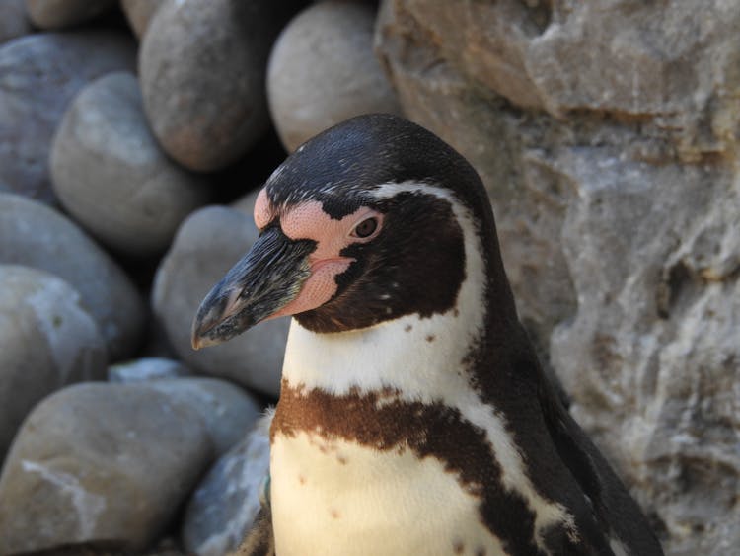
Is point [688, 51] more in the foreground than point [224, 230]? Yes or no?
Yes.
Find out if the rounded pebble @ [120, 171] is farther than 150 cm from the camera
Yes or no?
No.
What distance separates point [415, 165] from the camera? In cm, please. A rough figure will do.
38 cm.
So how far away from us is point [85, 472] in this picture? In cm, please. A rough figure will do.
67 cm.
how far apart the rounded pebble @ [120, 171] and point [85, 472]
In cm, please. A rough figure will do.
24 cm.
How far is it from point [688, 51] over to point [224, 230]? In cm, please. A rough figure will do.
33 cm.
